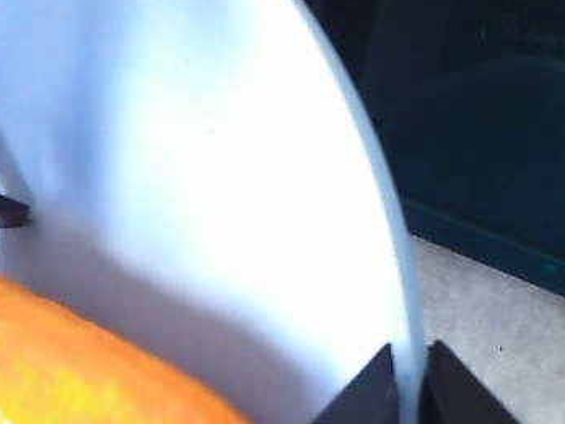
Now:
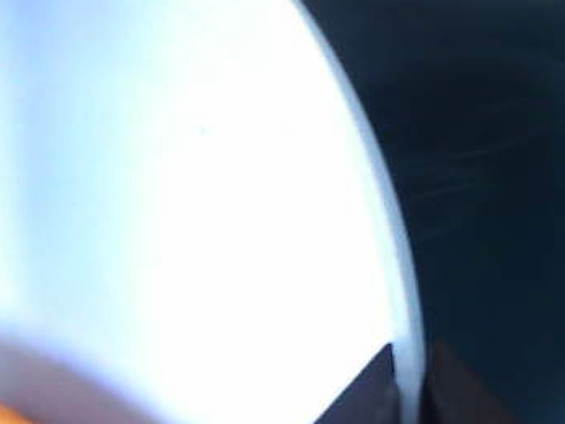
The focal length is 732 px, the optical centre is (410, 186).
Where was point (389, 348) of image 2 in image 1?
on the gripper
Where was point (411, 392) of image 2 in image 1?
on the gripper
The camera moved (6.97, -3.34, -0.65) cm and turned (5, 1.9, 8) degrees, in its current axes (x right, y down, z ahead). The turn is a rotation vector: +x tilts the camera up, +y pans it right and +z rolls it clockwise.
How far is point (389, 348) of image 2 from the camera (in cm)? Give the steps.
Match in image 1: it moves with the camera, so can't triangulate
Depth by eye ≈ 11.9 cm
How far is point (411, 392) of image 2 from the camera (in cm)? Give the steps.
Match in image 1: it moves with the camera, so can't triangulate
Depth by eye ≈ 10.5 cm
